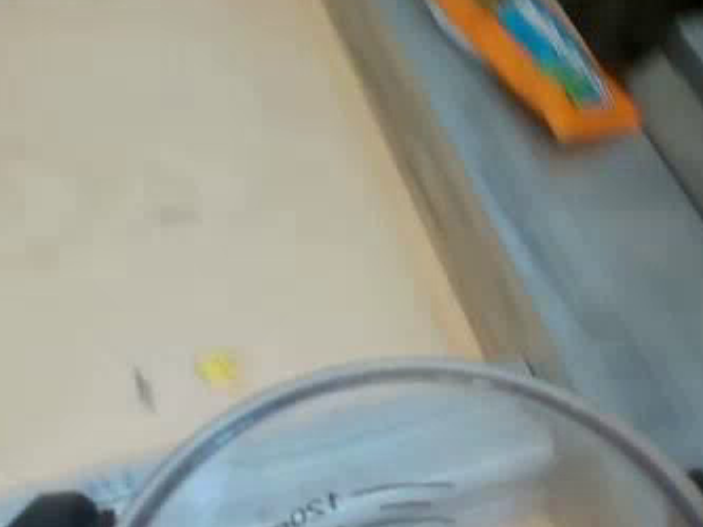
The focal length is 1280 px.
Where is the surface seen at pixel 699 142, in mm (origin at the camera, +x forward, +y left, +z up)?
(332, -90, 31)

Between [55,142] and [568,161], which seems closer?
[568,161]

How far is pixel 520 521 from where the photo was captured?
0.128 meters

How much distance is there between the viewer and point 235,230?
39.3cm

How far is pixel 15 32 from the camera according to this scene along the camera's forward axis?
466mm

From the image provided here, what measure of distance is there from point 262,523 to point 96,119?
327mm

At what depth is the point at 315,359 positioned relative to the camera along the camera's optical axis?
0.355 meters

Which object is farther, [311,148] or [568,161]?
[311,148]

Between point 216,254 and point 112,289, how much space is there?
0.107ft

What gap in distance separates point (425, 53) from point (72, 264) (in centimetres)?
12.2

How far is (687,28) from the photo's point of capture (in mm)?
342

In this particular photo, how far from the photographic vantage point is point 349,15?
42.8 cm

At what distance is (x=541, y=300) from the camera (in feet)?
0.994

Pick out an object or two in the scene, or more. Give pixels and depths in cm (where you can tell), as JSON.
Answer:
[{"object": "measuring glass", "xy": [501, 490]}, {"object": "orange packet", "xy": [520, 36], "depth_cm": 35.4}, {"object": "aluminium rail", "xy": [541, 239], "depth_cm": 31.7}]

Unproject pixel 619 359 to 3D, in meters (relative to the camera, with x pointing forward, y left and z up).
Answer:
(0.289, -0.061, -0.022)

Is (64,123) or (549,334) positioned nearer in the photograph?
(549,334)

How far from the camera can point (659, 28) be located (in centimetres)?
36.4

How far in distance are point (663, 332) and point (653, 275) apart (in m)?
0.018
